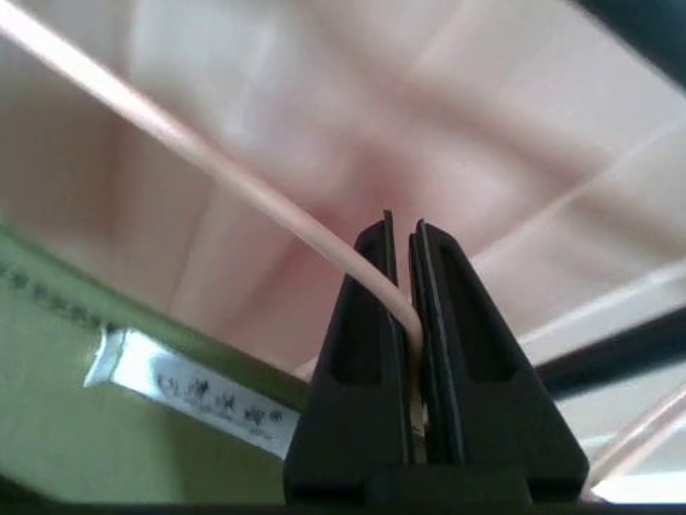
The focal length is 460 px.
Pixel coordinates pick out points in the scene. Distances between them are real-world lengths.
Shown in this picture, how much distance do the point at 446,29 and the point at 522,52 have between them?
0.180 ft

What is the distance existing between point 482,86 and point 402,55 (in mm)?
64

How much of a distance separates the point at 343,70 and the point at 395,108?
0.050 metres

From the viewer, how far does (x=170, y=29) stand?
0.317 meters

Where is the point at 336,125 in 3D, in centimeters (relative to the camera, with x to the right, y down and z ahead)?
(-0.4, -10.8, 37.9)

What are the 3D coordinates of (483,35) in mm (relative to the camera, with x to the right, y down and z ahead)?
(94, -148, 299)

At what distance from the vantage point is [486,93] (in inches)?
13.30

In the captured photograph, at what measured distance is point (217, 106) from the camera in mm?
369

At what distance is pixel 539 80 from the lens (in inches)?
12.66

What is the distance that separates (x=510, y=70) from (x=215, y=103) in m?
0.224

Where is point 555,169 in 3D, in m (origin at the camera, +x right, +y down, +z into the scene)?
(0.186, -0.077, 0.392)

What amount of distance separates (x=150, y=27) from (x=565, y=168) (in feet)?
1.119

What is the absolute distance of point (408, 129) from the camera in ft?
1.231

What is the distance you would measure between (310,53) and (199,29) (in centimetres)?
7.6

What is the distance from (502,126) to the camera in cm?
36.1

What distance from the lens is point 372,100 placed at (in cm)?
35.8

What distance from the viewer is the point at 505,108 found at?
34.7cm

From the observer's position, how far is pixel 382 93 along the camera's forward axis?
351 millimetres
